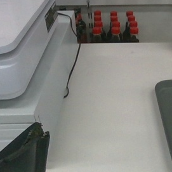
Input: please estimate depth for the surface at x=171, y=113
[metres]
Output: 0.457 metres
Input: Range to the surface at x=30, y=87? [metres]
Output: 0.375 metres
Input: I'd like the distance from the camera to the surface at x=44, y=45. [metres]
Output: 0.438 metres
Input: From the camera's point of view, is the surface at x=67, y=84 more than 0.76 metres away? Reply YES or NO.
Output: NO
Input: depth of the surface at x=77, y=143
[metres]
Output: 0.428 metres
